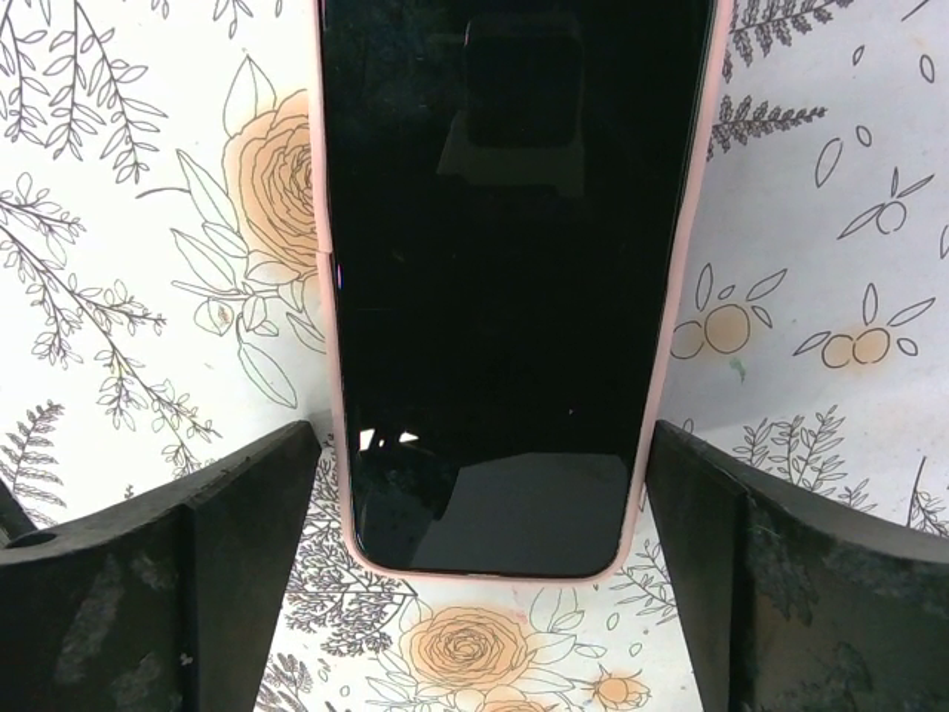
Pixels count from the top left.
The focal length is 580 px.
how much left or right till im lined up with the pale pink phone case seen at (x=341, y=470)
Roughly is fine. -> Left: 3cm.
